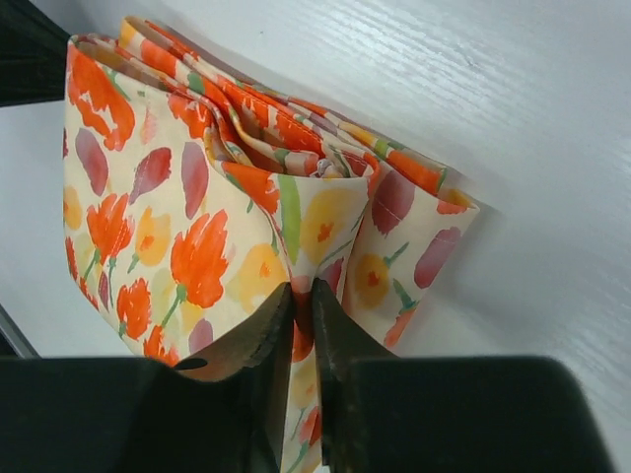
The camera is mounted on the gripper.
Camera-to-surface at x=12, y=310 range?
17.8in.
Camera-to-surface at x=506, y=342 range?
5.9in.
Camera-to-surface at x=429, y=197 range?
5.4in.
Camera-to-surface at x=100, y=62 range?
7.4in.
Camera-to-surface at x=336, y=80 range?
6.3in.
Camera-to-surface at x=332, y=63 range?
6.3in.
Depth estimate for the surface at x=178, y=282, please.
7.5in.
